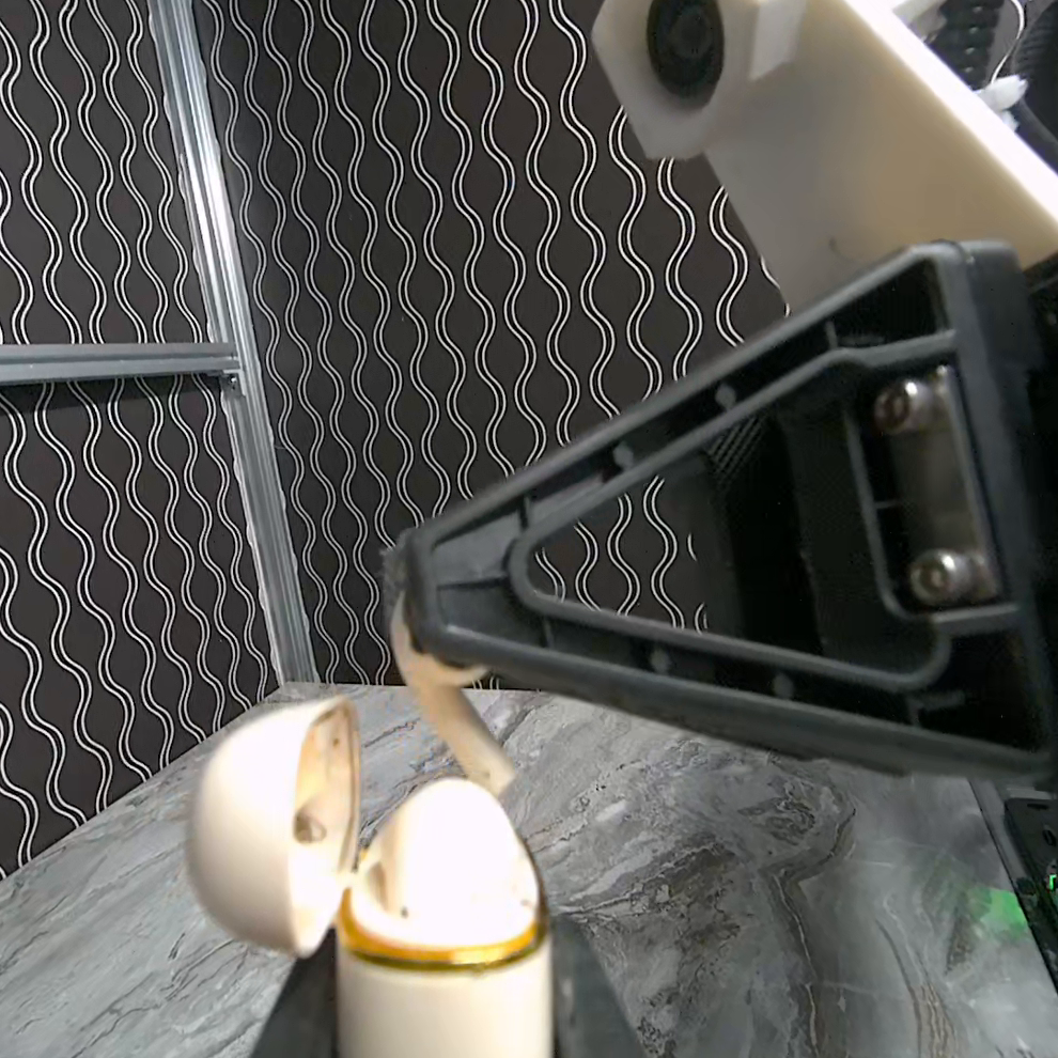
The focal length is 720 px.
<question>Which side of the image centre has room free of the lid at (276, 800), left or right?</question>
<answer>right</answer>
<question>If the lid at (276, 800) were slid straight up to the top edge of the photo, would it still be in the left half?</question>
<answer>yes</answer>
